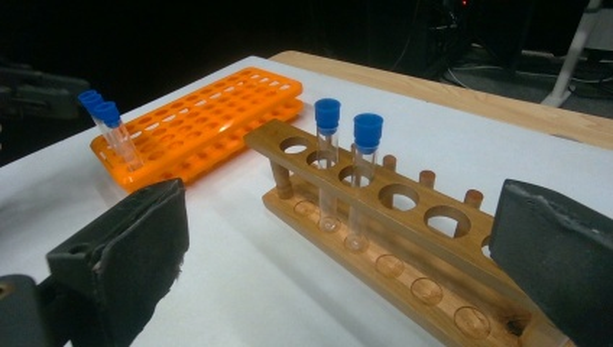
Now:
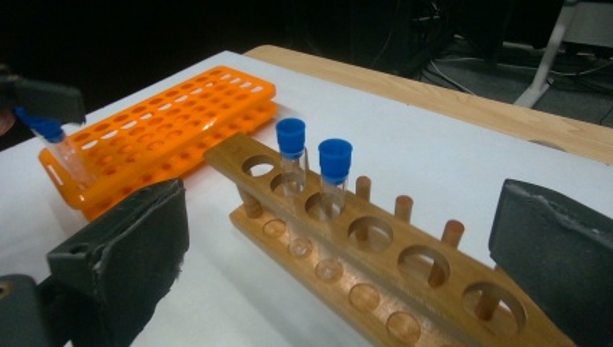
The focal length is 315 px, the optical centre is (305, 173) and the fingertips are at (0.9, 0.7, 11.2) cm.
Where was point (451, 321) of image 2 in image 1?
[472, 263]
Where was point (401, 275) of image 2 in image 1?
[426, 228]
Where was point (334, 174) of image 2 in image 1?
[367, 143]
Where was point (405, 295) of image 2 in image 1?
[430, 244]
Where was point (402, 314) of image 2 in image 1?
[425, 280]
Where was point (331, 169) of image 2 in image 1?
[364, 138]
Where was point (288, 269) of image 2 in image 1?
[318, 244]
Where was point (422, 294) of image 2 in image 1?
[445, 242]
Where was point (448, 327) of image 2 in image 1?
[469, 269]
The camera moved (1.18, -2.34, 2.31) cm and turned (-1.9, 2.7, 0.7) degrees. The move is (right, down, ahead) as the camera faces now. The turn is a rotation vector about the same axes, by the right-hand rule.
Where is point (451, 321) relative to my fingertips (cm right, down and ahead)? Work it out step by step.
Same point in image 1: (472, 263)
Lens distortion: small
Corrected for the turn = (472, 263) rotated by (1.9, -2.7, -0.7) degrees = (453, 248)
Parallax in y = 248 - 321 = -73 px
Pixels from centre = 248 - 173 = 75 px
Depth = (focal length * move down - pixels from centre * move ahead) / parallax = (315 * (-2.34) - 75 * 2.31) / (-73) = (-737.1 - 173.25) / (-73) = -910.35 / (-73) = 12.5 cm
Right of the camera = (x - centre x) * depth / focal length = (451 - 305) * 12.5 / 315 = 5.8 cm
Down from the camera = (y - centre y) * depth / focal length = (321 - 173) * 12.5 / 315 = 5.9 cm
From the fingertips = (right, down, depth) - fingertips = (5.8, 5.9, 12.5) - (0.9, 0.7, 11.2) = (4.9, 5.2, 1.3) cm
Between the fingers? no
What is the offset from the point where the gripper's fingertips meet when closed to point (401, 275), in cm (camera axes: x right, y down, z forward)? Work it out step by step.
Same point in image 1: (426, 228)
Lens distortion: small
Corrected for the turn = (426, 228) rotated by (1.9, -2.7, -0.7) degrees = (409, 215)
Parallax in y = 215 - 275 = -60 px
Pixels from centre = 215 - 173 = 42 px
Depth = (focal length * move down - pixels from centre * move ahead) / parallax = (315 * (-2.34) - 42 * 2.31) / (-60) = (-737.1 - 97.02) / (-60) = -834.12 / (-60) = 13.9 cm
Right of the camera = (x - centre x) * depth / focal length = (401 - 305) * 13.9 / 315 = 4.2 cm
Down from the camera = (y - centre y) * depth / focal length = (275 - 173) * 13.9 / 315 = 4.5 cm
From the fingertips = (right, down, depth) - fingertips = (4.2, 4.5, 13.9) - (0.9, 0.7, 11.2) = (3.3, 3.8, 2.7) cm
Between the fingers? no
